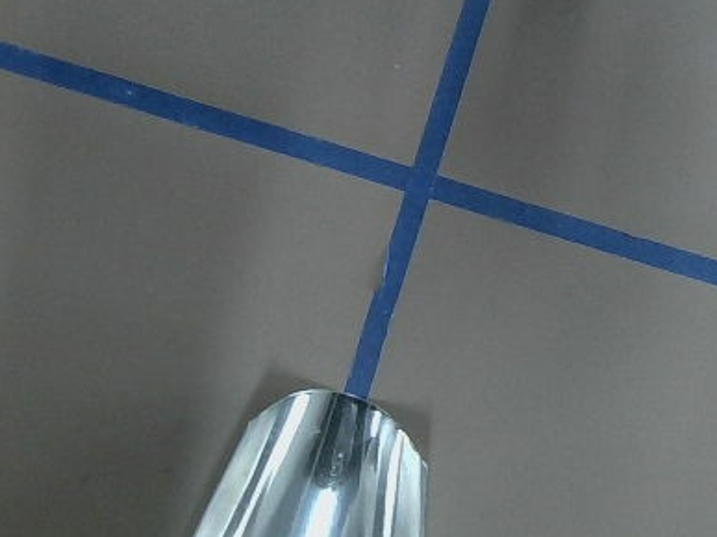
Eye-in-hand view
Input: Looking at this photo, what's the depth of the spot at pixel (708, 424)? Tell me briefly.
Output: Its depth is about 350 millimeters.
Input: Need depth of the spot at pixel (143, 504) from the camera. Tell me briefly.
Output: That's 348 millimeters.
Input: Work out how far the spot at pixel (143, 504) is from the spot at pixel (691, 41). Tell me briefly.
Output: Somewhere around 288 millimeters.
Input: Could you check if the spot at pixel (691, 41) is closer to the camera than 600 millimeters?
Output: Yes.
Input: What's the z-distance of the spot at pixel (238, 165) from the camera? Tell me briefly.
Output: Somewhere near 338 millimeters.
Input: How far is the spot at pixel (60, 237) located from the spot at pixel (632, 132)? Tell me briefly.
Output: My estimate is 230 millimeters.
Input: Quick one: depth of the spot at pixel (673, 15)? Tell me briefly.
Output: 337 millimeters or so.
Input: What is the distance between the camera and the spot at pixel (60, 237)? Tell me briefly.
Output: 339 millimeters.
